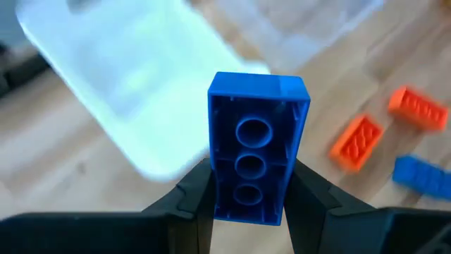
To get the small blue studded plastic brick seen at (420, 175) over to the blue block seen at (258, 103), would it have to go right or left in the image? left
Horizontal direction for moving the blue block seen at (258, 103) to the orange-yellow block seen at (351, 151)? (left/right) right
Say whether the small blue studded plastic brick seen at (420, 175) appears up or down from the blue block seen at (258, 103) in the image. down
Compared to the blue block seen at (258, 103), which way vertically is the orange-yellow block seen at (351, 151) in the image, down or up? down
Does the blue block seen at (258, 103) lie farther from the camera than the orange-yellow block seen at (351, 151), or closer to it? closer
